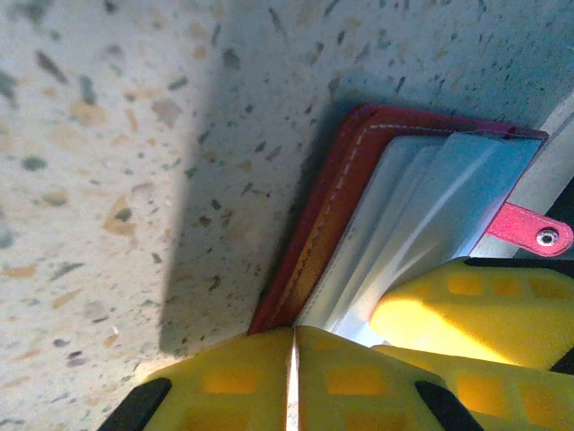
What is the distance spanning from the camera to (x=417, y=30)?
63 mm

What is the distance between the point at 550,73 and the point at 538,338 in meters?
0.101

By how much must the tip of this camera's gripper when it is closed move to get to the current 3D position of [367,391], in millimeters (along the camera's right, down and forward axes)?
(14, 0, -26)

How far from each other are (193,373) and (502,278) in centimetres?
10.1

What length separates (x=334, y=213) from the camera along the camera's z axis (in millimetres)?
73

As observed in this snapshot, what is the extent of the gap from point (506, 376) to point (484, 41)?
8.0cm

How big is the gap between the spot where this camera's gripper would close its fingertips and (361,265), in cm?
2.9

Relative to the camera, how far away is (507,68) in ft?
0.336

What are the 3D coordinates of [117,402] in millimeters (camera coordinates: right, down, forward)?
(-32, 35, 65)

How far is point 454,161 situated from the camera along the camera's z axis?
0.345 ft

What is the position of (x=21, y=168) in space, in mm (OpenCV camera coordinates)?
(-26, -5, 34)

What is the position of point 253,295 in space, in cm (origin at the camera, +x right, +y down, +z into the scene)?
(-0.7, 1.8, 7.7)

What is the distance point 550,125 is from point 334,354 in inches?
7.60

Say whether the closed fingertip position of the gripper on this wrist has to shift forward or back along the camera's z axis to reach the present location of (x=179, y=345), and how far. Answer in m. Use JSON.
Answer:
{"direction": "back", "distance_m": 0.024}

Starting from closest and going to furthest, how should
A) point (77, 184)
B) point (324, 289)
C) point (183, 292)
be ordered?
point (77, 184) < point (183, 292) < point (324, 289)

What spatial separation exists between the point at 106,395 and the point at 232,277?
0.030 m

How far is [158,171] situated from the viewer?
44 mm

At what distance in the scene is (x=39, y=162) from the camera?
0.113ft

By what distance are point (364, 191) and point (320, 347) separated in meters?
0.035

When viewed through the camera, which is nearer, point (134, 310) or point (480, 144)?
point (134, 310)

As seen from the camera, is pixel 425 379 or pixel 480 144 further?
pixel 480 144

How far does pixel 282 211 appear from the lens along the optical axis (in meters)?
0.067

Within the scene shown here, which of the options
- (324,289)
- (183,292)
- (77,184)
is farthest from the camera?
(324,289)

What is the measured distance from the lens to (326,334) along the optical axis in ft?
0.268

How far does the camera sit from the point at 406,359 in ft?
0.298

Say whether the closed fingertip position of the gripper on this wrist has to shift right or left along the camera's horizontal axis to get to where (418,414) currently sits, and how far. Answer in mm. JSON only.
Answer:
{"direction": "right", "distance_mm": 19}

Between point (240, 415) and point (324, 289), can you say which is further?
point (324, 289)
